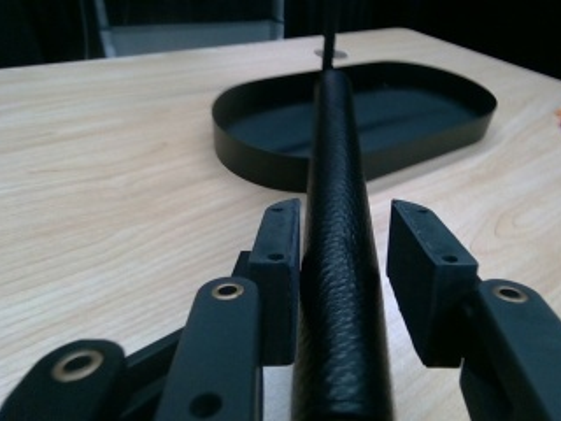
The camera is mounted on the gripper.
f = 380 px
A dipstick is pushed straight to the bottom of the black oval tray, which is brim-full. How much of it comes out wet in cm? 2.8cm
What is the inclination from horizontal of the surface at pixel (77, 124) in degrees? 0°
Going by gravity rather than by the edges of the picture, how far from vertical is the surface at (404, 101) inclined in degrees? 88°
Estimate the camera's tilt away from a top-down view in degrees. 51°
